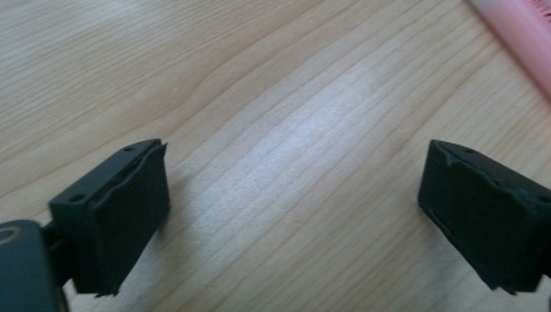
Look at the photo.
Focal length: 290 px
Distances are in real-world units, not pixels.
Prompt: Next, the distance between pixel 262,221 and pixel 175,84.
Response: 6.7 cm

Prompt: If you measured straight from pixel 255,33 to pixel 416,70 with a ruler, what would you get?
Response: 7.4 cm

Prompt: Is pixel 175,84 nearer to the camera than pixel 262,221, or the other way round?
Response: Pixel 262,221

